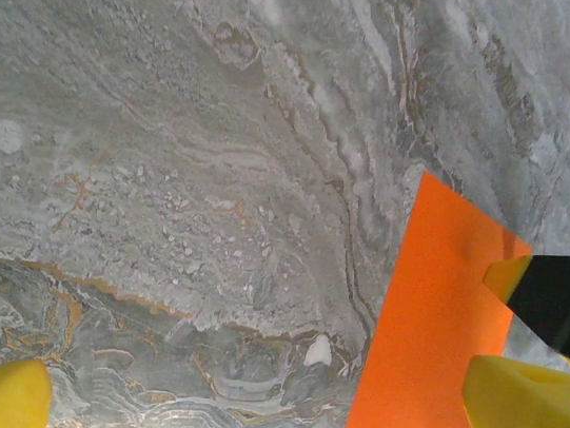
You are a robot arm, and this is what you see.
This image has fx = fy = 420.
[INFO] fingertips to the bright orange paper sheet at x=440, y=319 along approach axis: 0.171 m
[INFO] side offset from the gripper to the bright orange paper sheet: 0.135 m right
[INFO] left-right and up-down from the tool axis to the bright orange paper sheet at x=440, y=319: 0.135 m right, 0.117 m down
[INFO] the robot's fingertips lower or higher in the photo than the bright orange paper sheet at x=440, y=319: lower
